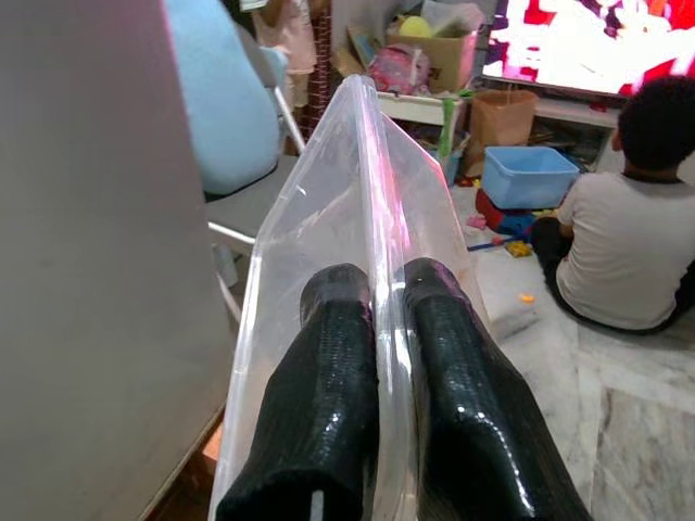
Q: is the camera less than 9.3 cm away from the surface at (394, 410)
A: yes
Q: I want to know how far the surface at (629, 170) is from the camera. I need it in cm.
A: About 111.0 cm from the camera.
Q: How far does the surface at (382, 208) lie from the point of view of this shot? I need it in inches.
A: I'd estimate 4.0 in.
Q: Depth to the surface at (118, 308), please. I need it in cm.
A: It's about 48.9 cm away.
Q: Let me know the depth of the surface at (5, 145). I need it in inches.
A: 13.4 in.
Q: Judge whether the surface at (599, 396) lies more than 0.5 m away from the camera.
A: yes
